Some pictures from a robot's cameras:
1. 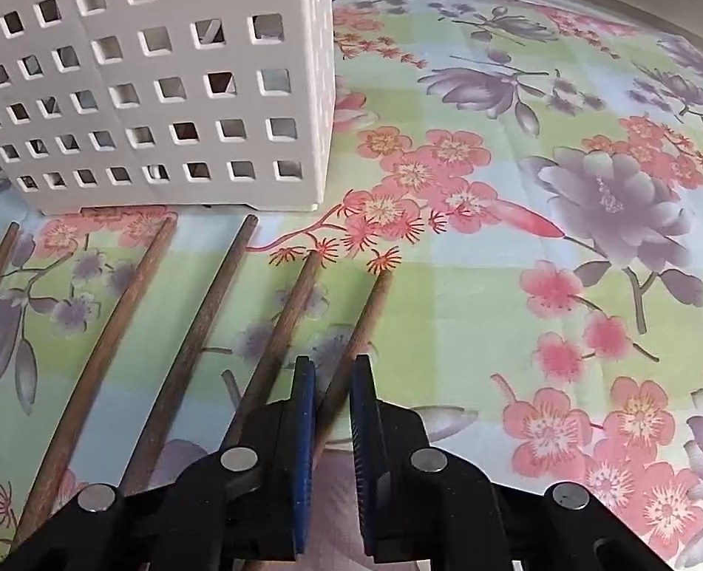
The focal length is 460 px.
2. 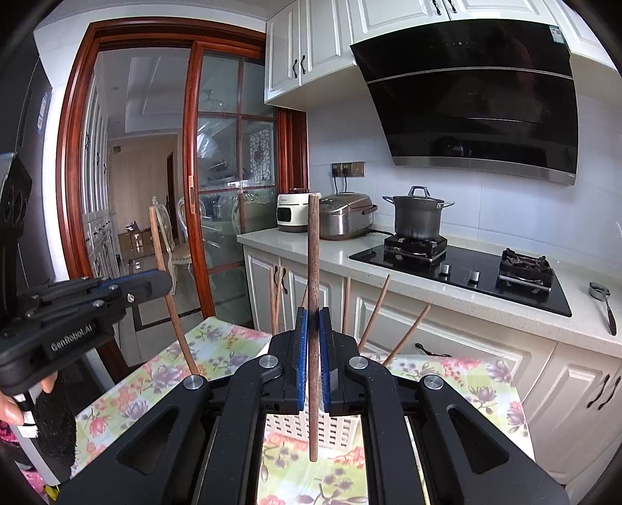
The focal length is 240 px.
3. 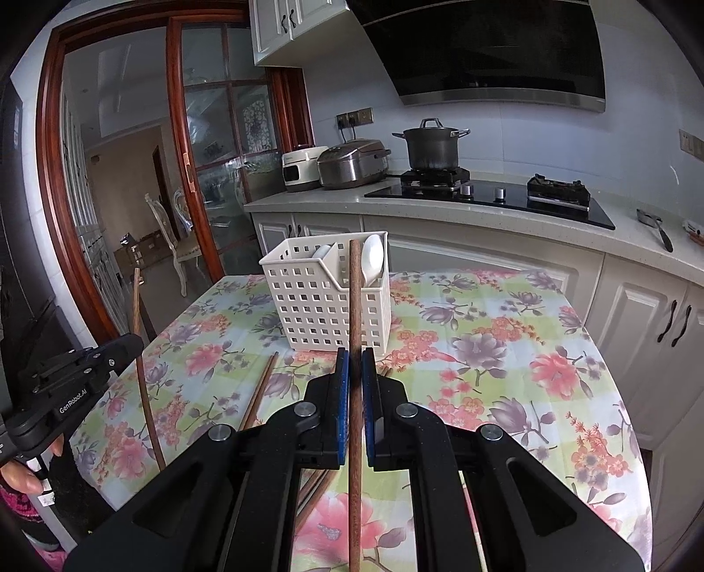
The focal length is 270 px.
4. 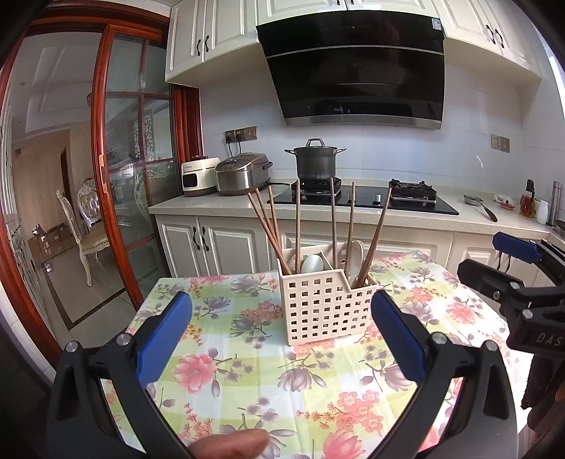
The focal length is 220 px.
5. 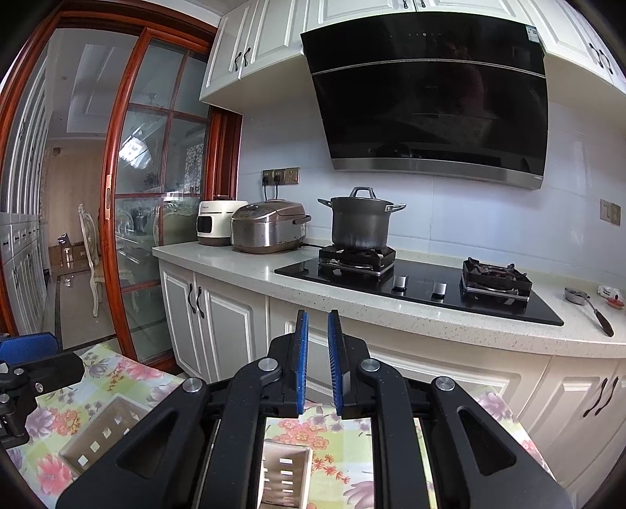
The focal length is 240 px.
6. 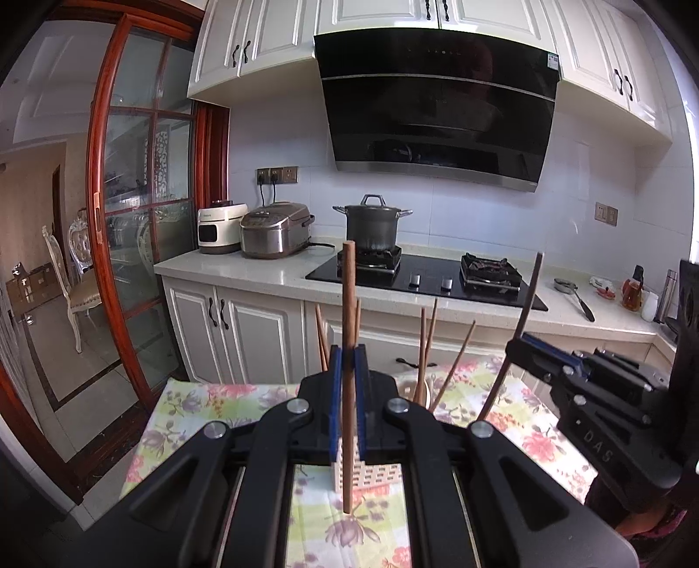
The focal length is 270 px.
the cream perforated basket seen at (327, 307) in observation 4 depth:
30.6 cm
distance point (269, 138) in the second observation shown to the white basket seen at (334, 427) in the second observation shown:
171.6 cm
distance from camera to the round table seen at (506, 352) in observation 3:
32.3 cm
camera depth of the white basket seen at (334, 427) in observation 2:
25.2 cm
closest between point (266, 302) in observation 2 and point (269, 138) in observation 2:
Point (266, 302) in observation 2
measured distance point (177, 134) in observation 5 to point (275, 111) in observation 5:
60.7 cm
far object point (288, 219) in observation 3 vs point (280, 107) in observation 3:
Point (280, 107) in observation 3
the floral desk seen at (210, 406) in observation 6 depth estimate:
43.8 cm
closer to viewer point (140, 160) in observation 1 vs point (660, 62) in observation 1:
Point (140, 160) in observation 1
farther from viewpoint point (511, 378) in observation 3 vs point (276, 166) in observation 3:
Point (276, 166) in observation 3
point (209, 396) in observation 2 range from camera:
6.6 cm
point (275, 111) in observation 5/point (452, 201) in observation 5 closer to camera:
Point (452, 201) in observation 5
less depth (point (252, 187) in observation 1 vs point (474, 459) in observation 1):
Point (474, 459) in observation 1
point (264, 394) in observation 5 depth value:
6.8 cm
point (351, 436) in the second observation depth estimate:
25.0 cm
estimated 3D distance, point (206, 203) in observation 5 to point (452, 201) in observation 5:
111.4 cm
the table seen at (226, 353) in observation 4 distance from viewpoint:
32.0 cm
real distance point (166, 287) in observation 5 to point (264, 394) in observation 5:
119.0 cm
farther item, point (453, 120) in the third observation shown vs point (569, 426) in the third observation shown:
Point (453, 120) in the third observation shown
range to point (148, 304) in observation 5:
117.1 cm
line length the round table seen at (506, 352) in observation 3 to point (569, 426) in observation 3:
14.2 cm
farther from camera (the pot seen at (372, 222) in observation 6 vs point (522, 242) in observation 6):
Point (522, 242) in observation 6
